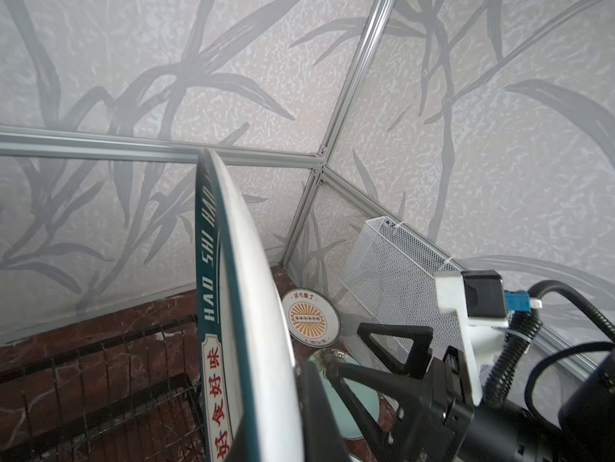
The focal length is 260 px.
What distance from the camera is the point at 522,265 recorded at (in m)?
0.519

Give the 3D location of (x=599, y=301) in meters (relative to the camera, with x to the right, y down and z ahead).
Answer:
(0.479, 0.108, 0.456)

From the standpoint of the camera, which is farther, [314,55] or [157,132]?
[314,55]

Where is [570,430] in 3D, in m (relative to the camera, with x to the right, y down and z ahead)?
(0.176, 0.125, 0.185)

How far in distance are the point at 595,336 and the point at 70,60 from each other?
3.022 feet

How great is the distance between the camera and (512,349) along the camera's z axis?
0.204m

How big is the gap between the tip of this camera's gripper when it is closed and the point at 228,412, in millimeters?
113

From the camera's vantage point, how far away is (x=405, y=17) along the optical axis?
608 mm

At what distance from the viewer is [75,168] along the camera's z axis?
42.5 centimetres

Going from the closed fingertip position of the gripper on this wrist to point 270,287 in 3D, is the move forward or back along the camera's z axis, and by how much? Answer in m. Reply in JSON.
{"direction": "back", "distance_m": 0.025}

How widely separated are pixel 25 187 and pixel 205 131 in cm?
31.3

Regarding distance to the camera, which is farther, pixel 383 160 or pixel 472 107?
pixel 383 160

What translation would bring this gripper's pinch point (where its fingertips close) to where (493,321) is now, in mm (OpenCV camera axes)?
(145, 14, 109)

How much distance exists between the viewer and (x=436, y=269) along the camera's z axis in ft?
1.958

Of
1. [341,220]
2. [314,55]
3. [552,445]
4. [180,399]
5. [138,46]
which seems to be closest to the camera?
[180,399]

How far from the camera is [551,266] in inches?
19.36

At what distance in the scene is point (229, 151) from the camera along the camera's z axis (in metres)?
0.556

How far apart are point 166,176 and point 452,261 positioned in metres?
0.647

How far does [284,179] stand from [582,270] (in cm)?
65.1

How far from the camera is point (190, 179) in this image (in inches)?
22.73

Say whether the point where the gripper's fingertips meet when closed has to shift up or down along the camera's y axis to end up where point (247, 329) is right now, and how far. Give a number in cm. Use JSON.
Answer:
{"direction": "up", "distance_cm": 2.8}

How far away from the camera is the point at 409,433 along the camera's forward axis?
84 millimetres

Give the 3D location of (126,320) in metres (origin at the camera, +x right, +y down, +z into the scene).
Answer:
(-0.430, 0.197, 0.587)

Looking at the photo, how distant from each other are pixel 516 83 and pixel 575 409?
52.0cm

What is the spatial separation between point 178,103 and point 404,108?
19.87 inches

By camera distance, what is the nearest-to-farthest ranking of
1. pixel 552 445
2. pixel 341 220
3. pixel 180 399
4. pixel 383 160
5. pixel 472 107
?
pixel 180 399, pixel 552 445, pixel 472 107, pixel 383 160, pixel 341 220

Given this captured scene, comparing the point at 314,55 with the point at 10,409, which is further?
the point at 314,55
